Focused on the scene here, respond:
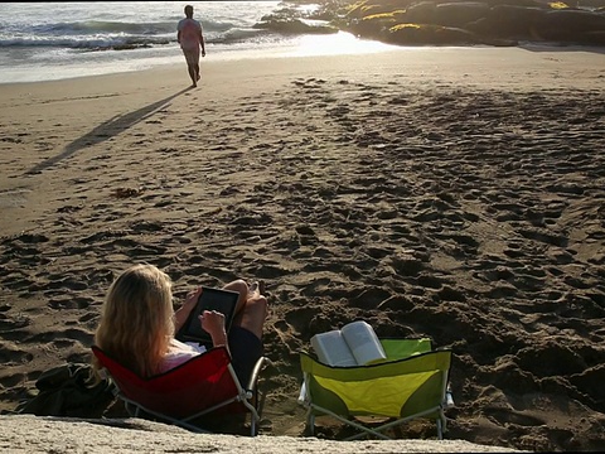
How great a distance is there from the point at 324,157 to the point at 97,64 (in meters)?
7.59

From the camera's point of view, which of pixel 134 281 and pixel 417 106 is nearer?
pixel 134 281

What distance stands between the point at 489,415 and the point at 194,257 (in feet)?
8.18

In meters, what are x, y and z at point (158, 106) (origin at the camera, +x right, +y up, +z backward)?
(-2.07, 1.73, -10.22)

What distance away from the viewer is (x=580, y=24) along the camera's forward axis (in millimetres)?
18793

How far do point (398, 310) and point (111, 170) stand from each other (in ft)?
12.3

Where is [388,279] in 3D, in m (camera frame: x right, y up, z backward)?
(0.56, -0.34, -4.58)

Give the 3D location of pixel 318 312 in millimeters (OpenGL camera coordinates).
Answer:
(94, -504, -4198)

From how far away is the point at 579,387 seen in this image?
3389 millimetres

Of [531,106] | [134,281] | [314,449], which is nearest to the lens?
[314,449]

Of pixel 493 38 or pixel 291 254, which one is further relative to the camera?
pixel 493 38

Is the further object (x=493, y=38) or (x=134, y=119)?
(x=493, y=38)

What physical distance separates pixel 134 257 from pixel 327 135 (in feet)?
12.3

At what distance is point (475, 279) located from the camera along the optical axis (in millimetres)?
4578

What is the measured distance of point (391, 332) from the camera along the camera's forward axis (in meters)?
3.97

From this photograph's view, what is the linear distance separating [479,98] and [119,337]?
7.90m

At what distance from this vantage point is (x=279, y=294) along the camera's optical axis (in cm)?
448

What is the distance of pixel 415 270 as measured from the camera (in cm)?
474

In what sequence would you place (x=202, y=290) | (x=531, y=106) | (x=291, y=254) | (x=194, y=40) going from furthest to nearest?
1. (x=194, y=40)
2. (x=531, y=106)
3. (x=291, y=254)
4. (x=202, y=290)

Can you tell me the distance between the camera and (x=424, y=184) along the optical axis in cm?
636

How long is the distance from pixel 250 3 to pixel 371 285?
3414 centimetres

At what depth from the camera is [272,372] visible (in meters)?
3.68

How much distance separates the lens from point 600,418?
3.12 m
